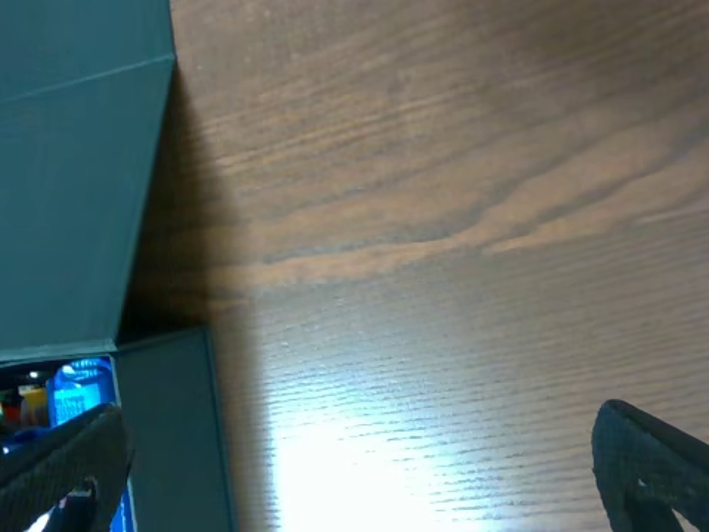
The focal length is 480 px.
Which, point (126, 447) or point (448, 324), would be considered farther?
point (448, 324)

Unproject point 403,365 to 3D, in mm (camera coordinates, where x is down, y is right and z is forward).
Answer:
(55, 27, 267)

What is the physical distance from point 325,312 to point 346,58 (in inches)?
5.67

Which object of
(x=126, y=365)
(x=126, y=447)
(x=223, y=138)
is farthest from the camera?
(x=223, y=138)

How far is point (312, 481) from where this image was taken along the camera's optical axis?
0.924ft

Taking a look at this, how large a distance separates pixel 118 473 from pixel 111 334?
0.138m

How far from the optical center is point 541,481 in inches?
9.91

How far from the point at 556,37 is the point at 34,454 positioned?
0.886 feet

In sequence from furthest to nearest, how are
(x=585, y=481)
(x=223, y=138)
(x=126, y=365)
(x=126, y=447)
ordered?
(x=223, y=138) > (x=585, y=481) > (x=126, y=365) > (x=126, y=447)

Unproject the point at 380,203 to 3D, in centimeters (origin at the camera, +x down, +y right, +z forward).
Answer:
(-3.5, 1.4, 26.7)

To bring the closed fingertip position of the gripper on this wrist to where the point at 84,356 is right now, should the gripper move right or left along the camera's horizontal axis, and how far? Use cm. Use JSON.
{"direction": "left", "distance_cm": 12.4}

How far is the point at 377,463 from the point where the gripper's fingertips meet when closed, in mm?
194

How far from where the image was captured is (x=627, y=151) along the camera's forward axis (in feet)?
0.776

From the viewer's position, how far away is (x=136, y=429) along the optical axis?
0.741 feet

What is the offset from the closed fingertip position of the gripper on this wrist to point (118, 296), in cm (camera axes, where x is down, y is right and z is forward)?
(-2.0, -11.0, 12.9)

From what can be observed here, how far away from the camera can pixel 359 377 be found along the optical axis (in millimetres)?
273

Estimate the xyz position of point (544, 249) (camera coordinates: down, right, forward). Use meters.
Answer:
(-0.009, 0.098, 0.247)

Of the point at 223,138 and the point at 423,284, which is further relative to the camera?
the point at 223,138

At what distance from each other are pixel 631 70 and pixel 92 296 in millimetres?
285

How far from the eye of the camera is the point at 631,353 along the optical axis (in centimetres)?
23.9

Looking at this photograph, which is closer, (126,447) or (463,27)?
(126,447)

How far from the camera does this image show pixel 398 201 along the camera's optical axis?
0.264 meters

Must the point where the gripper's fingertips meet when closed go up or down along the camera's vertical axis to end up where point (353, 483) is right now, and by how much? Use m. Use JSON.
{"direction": "down", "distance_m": 0.091}

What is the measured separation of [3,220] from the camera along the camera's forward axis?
0.273 meters

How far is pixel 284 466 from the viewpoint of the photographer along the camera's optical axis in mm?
286

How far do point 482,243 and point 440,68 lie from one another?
96 mm

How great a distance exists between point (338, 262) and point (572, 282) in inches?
4.88
